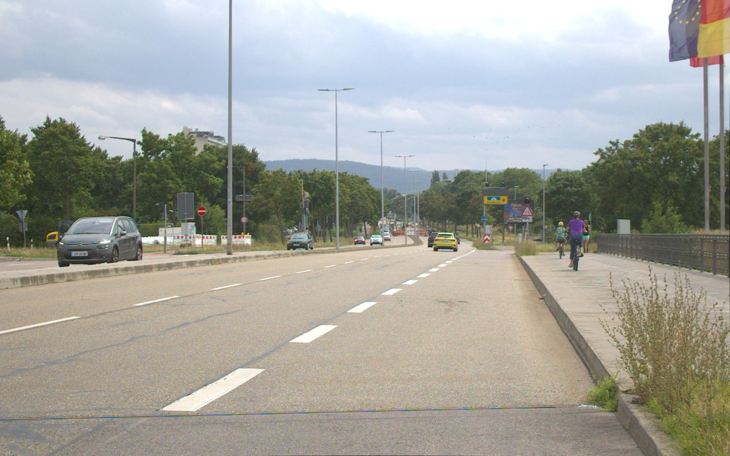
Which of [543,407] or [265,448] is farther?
[543,407]

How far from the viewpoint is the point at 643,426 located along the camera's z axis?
9.13 meters

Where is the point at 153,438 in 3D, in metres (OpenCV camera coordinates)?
(-1.44, 1.47, 8.96)

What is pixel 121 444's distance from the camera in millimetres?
8612

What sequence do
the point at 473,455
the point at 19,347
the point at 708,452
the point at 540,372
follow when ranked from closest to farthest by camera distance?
the point at 708,452, the point at 473,455, the point at 540,372, the point at 19,347

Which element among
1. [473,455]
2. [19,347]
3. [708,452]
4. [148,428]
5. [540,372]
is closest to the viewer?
[708,452]

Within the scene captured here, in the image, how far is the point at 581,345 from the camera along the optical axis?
16.4 metres

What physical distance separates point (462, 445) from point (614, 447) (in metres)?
1.04

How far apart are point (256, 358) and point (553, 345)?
4.37m

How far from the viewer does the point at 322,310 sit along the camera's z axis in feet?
72.5

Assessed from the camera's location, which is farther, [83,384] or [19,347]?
[19,347]

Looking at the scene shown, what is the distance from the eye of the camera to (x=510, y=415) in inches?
408

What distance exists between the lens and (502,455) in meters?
8.49

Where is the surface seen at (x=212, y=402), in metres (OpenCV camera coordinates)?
(-1.21, 1.45, 10.56)

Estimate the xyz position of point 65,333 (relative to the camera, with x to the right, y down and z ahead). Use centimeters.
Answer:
(-377, 139, 1655)

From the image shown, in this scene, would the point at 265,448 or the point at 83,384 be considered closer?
the point at 265,448

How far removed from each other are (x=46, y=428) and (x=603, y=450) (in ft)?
12.6

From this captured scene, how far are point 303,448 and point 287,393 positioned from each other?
9.33 ft

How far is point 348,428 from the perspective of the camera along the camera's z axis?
9.43m

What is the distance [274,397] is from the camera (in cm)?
1105

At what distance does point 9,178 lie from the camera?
2530 inches

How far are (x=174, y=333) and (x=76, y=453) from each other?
877cm

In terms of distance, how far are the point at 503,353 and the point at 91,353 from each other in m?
4.74
